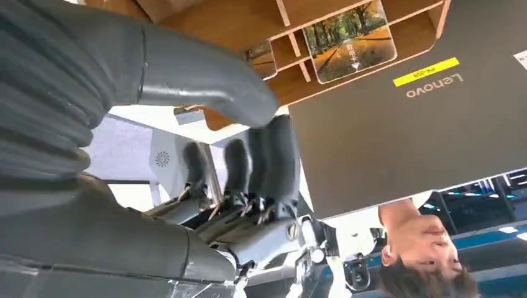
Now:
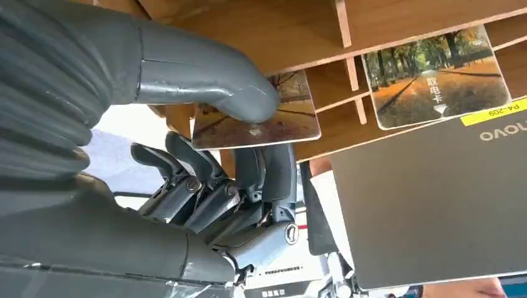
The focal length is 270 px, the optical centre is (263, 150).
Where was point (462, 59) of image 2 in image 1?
[368, 29]
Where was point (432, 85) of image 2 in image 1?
[350, 49]
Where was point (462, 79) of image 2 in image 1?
[368, 43]
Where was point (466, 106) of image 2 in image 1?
[370, 62]
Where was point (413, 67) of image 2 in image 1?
[338, 38]
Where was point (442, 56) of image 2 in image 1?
[356, 28]
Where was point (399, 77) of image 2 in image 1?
[329, 46]
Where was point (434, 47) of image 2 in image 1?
[350, 21]
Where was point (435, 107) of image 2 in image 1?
[352, 64]
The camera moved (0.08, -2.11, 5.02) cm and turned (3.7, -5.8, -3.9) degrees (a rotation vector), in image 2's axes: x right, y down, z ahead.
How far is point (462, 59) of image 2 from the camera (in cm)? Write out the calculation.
In image 1: (368, 29)
Lens distortion: small
Without the rotation = (368, 29) rotated by (-3.7, 5.8, 3.9) degrees = (405, 53)
Parallax in x = 405 - 462 = -57 px
Pixels from centre = 405 - 263 = 142 px
Depth = (focal length · move right - pixels from centre · move ahead) / parallax = (270 · 0.08 - 142 · 5.02) / (-57) = (21.6 - 712.84) / (-57) = -691.24 / (-57) = 12.1 cm
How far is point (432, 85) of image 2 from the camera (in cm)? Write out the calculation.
In image 1: (350, 49)
Lens distortion: small
Without the rotation = (350, 49) rotated by (-3.7, 5.8, 3.9) degrees = (385, 72)
Parallax in x = 385 - 432 = -47 px
Pixels from centre = 385 - 263 = 122 px
Depth = (focal length · move right - pixels from centre · move ahead) / parallax = (270 · 0.08 - 122 · 5.02) / (-47) = (21.6 - 612.44) / (-47) = -590.84 / (-47) = 12.6 cm
